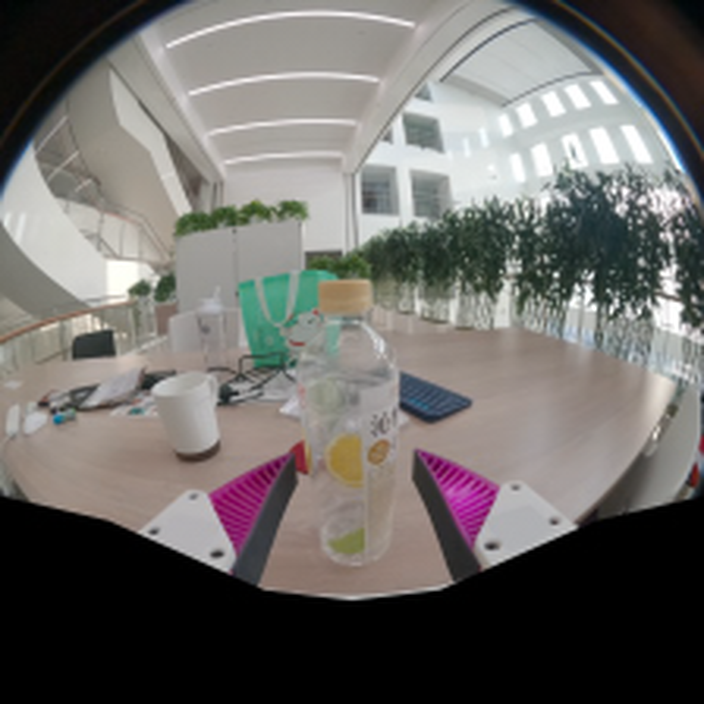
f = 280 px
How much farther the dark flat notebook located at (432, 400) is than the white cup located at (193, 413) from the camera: 7 inches.
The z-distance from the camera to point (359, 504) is 6 inches.
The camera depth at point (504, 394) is 19 inches.
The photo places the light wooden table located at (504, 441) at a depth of 13 inches.
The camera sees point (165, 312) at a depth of 107 inches.
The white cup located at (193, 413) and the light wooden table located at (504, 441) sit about 17 inches from each other.
